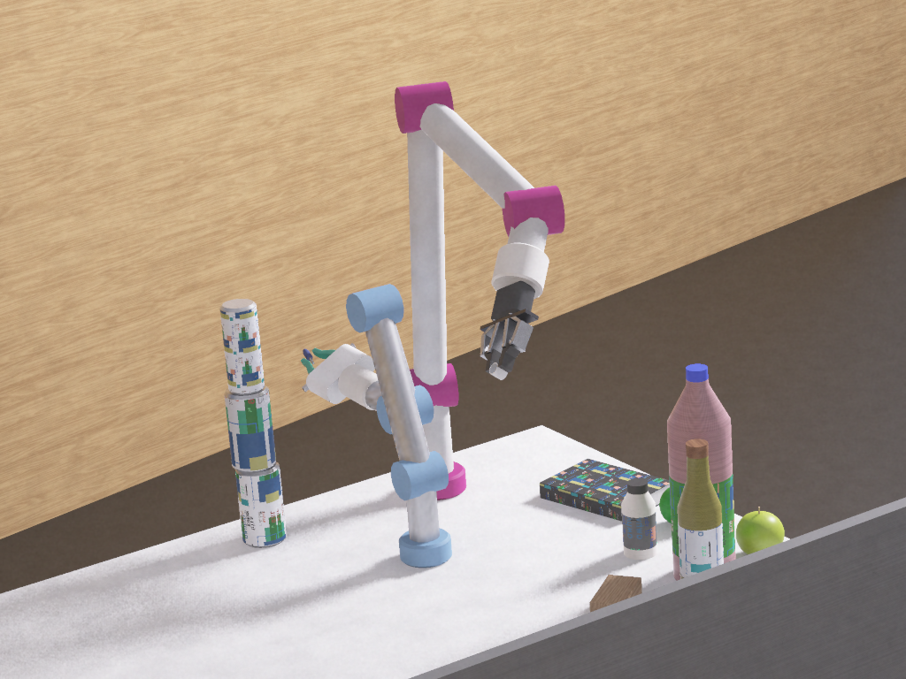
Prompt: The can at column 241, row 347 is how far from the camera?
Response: 3.42 m, roughly.

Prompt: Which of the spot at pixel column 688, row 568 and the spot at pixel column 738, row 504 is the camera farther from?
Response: The spot at pixel column 738, row 504, it's more distant.

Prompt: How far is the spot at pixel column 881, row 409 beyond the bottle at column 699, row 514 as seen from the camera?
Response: Approximately 3.14 m.

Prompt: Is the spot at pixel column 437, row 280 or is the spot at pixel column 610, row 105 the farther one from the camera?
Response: The spot at pixel column 610, row 105, I'd say.

